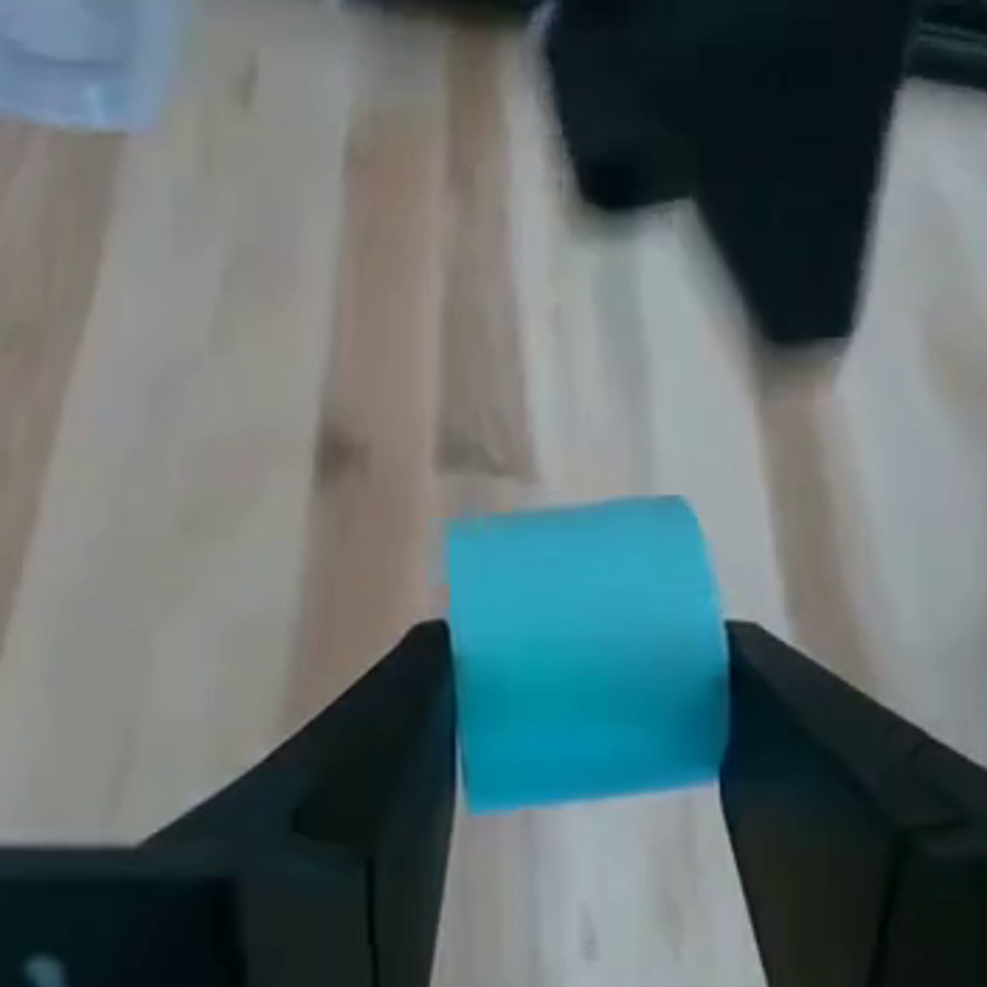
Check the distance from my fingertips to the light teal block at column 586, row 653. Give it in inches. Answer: about 0.4 in
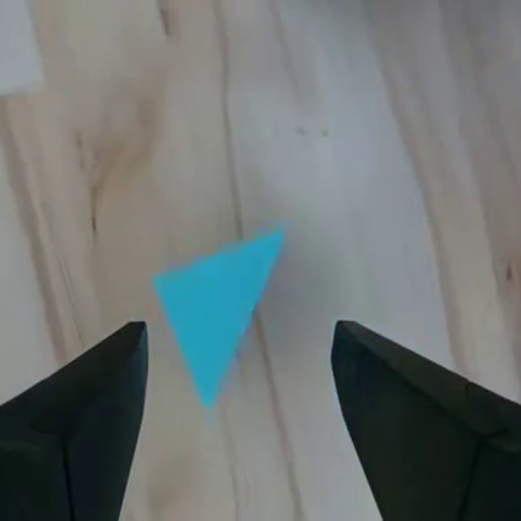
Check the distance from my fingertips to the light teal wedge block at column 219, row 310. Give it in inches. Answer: about 2.2 in
